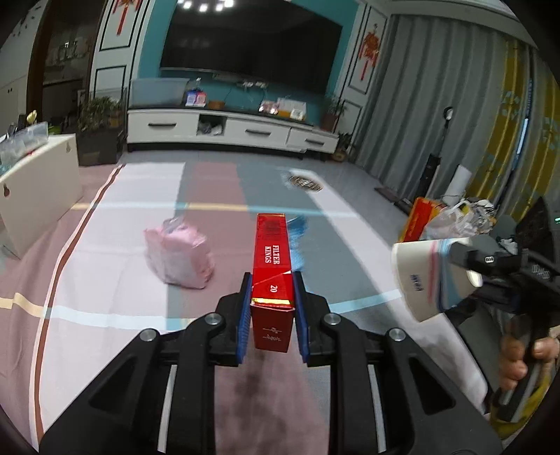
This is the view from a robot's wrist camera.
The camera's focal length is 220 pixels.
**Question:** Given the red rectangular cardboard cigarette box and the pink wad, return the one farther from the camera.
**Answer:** pink wad

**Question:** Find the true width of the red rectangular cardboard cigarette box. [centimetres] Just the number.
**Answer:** 2.2

